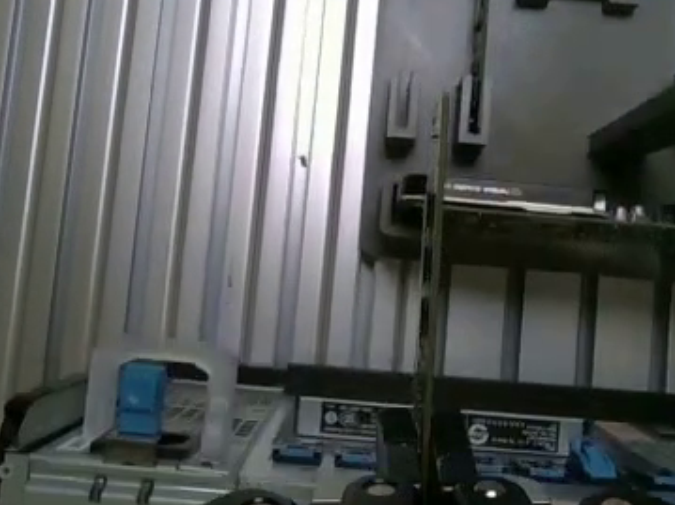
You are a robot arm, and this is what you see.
(1) What distance is there between the spot at pixel (235, 51) and the spot at pixel (536, 481)?
Options: 4.5 inches | 6.9 inches | 10.6 inches | 2.9 inches
Solution: 10.6 inches
(2) Report the depth value at the spot at pixel (235, 51).
Options: 25.6 inches | 15.7 inches
Solution: 15.7 inches
(3) distance the spot at pixel (121, 17) and the spot at pixel (384, 211)
Options: 7.1 inches | 2.8 inches | 1.8 inches | 4.5 inches
Solution: 7.1 inches
(4) Say the depth of the spot at pixel (384, 211).
Options: 6.8 inches | 14.0 inches
Solution: 14.0 inches
